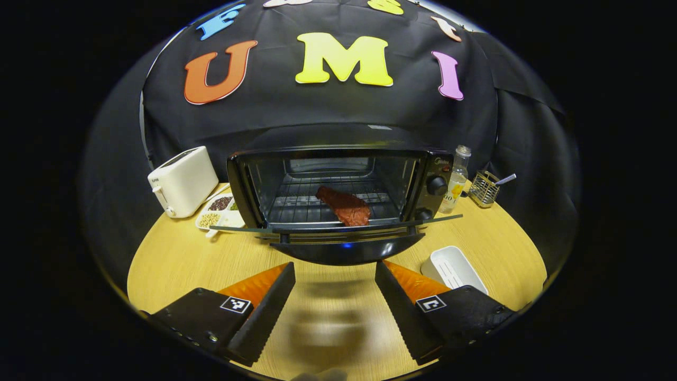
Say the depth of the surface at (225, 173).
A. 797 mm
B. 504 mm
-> B
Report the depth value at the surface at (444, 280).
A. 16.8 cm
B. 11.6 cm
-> A
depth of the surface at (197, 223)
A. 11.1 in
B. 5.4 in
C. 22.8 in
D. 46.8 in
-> A
